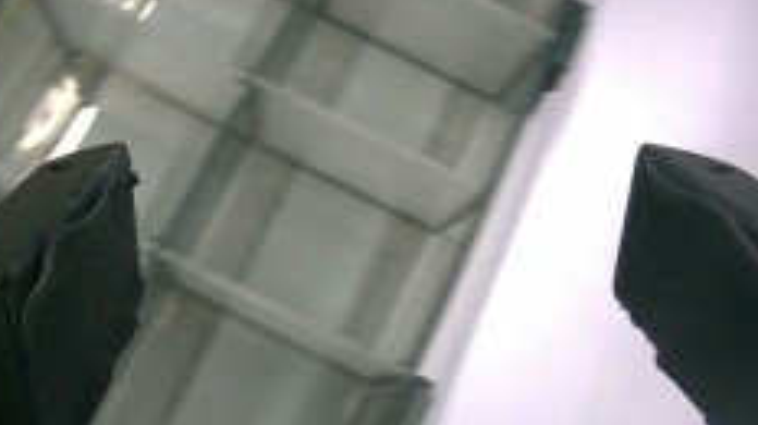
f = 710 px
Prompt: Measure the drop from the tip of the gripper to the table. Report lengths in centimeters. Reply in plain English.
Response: The tips are 9.8 cm up.

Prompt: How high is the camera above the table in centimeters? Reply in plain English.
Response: The camera is at 20.5 cm.

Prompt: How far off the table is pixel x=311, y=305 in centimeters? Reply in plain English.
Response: It's 0.0 cm up.

